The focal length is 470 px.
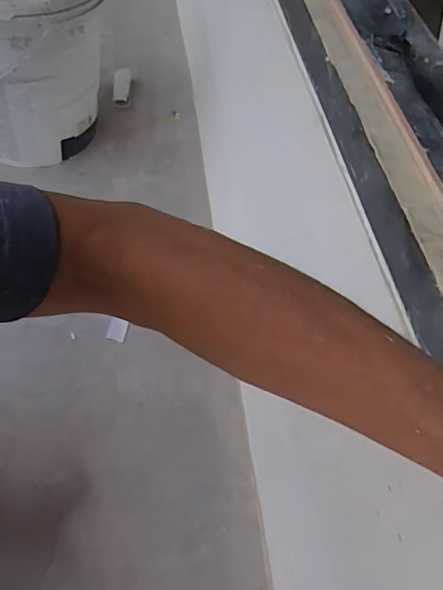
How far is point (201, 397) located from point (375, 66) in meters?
0.491

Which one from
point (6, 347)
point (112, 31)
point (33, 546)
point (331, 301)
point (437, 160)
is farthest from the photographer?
point (112, 31)

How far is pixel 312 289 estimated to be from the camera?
0.232 m

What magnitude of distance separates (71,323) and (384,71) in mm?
552

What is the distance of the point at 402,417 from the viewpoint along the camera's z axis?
0.681ft

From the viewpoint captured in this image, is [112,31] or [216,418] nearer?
[216,418]

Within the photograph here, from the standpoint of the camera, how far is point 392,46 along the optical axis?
46.6 centimetres

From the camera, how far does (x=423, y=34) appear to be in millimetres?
495

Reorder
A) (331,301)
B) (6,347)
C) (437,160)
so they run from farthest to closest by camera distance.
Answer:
(6,347) > (437,160) > (331,301)

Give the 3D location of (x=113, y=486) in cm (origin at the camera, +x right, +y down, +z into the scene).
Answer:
(-14.9, 25.6, 66.1)

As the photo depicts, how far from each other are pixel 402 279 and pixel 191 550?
476 millimetres

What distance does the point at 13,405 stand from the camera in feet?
2.168

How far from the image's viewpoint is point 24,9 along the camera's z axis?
0.580 meters

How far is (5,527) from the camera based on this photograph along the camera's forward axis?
61.6 centimetres

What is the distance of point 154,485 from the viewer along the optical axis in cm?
66.9

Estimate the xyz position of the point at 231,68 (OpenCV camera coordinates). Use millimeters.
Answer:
(41, -896, 1755)

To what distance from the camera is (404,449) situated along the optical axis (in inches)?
8.60

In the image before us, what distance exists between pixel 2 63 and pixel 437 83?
0.590 meters

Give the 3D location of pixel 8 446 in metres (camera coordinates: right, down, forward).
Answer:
(-0.289, 0.202, 0.642)

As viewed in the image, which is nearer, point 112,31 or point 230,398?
point 230,398

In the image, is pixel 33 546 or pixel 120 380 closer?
pixel 33 546

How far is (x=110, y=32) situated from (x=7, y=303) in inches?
49.33

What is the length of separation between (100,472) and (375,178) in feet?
1.717
